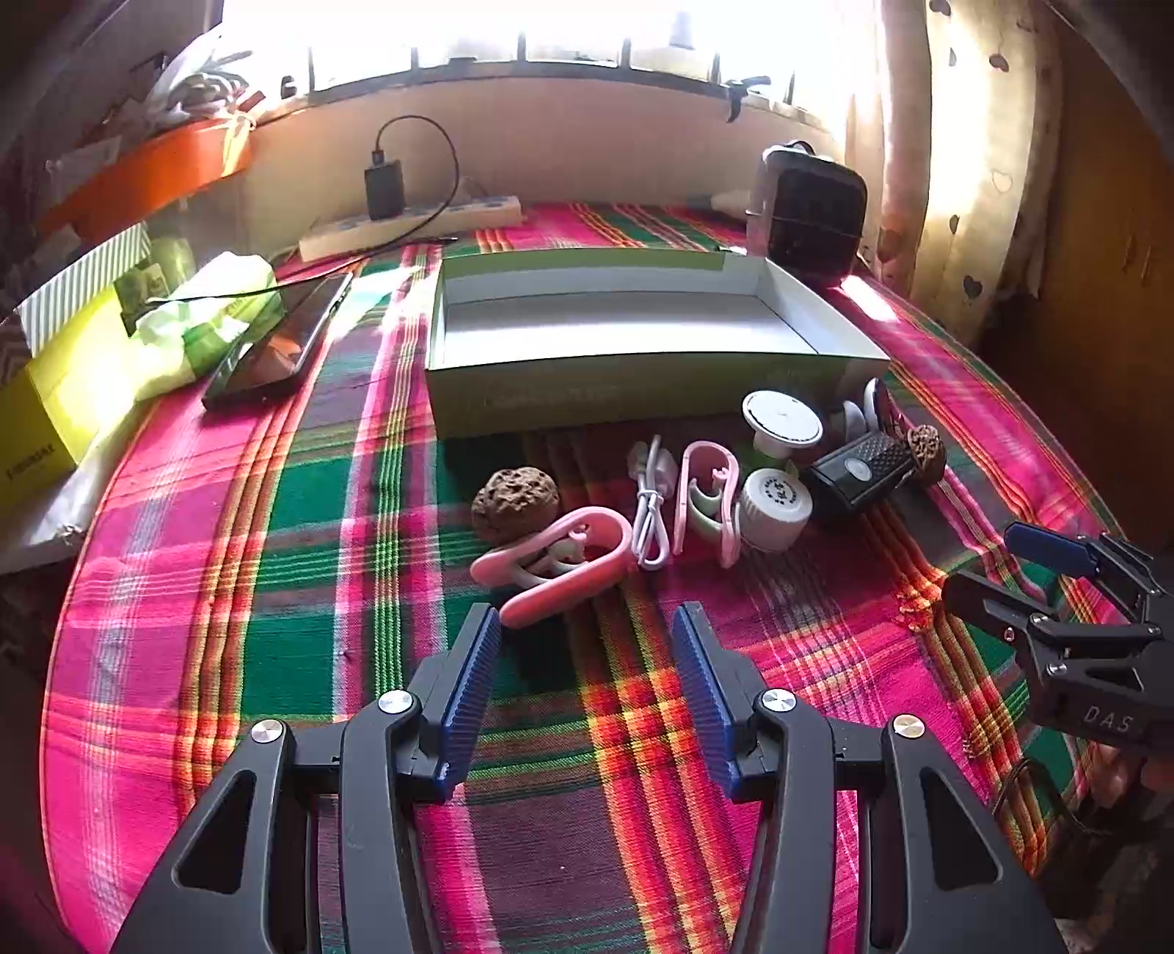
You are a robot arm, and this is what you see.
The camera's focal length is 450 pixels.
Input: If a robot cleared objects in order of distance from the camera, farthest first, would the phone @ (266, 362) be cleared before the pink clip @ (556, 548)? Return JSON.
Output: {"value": "yes"}
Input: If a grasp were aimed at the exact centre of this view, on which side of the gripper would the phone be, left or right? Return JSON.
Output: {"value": "left"}
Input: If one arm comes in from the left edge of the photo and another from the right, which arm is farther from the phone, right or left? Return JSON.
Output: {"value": "right"}
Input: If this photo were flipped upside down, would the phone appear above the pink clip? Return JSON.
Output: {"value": "no"}
